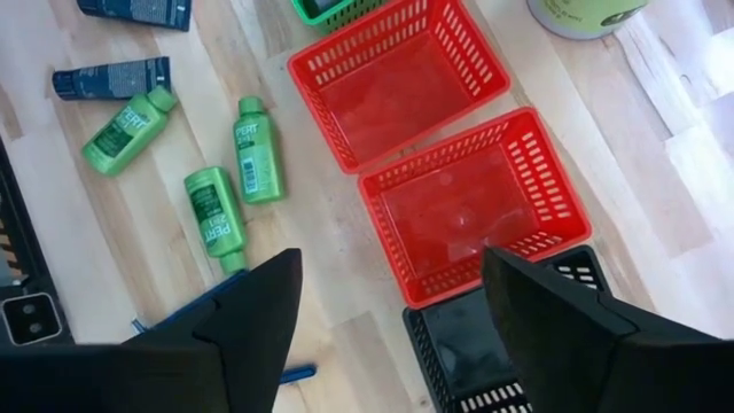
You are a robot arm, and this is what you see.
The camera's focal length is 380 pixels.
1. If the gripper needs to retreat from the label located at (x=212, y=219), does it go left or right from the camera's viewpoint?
right
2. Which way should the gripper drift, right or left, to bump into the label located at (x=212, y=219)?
left
